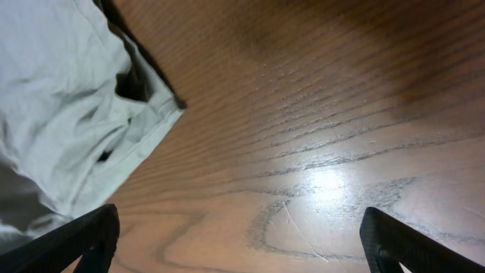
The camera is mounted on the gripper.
Which way should the end effector shift to line up with the cloth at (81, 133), left or right?

Left.

What's the along-axis gap between the gripper tips and the cloth? (Unit: mm)

About 165 mm.

